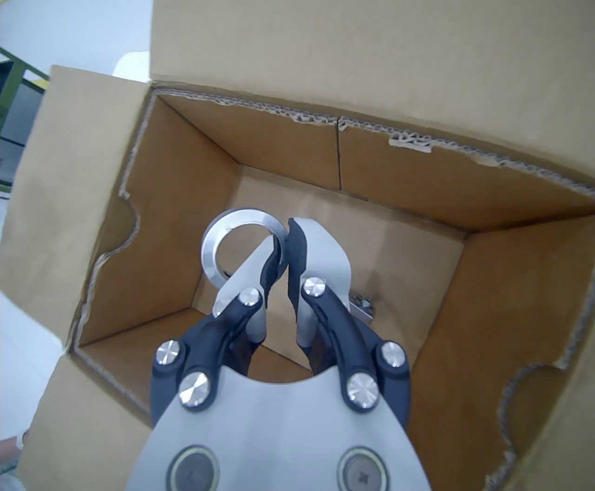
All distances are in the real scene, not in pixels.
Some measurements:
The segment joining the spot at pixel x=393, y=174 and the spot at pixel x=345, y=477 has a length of 16.7 cm.
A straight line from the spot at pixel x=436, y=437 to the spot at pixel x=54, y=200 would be 36.0 cm long.
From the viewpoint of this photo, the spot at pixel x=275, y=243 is 12.2 cm away.
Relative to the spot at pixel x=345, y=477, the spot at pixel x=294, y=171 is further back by 20.9 cm.
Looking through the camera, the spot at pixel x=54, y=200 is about 17.3 cm away.
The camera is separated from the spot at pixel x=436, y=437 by 15.4 cm.
